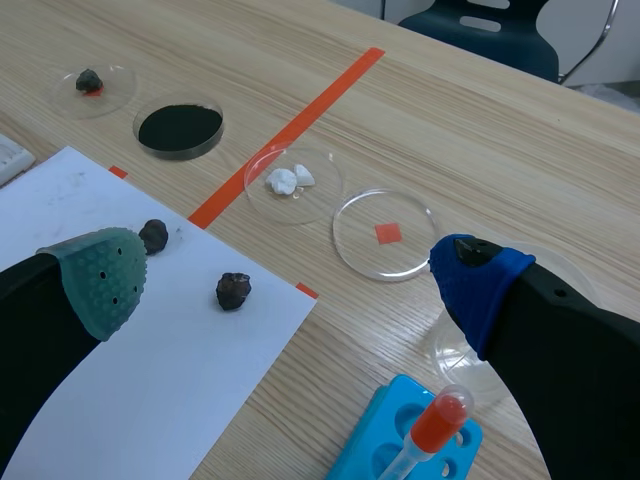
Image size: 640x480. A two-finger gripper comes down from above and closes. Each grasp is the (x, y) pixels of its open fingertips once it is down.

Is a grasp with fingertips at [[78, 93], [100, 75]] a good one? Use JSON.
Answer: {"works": true}

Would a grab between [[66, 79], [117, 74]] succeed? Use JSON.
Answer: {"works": false, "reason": "slips"}

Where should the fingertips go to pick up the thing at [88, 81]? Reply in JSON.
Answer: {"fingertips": [[69, 92], [110, 78]]}

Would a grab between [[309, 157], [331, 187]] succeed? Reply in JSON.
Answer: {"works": false, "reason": "misses"}

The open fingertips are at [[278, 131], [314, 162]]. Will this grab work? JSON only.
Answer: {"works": false, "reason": "misses"}

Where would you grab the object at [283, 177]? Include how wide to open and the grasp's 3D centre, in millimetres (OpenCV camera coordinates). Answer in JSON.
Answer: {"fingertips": [[262, 198], [317, 168]], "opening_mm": 61, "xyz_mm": [-33, -51, 362]}

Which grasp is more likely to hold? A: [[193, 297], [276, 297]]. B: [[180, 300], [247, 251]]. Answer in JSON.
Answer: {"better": "A", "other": "slips"}

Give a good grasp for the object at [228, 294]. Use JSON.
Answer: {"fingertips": [[205, 306], [265, 281]]}

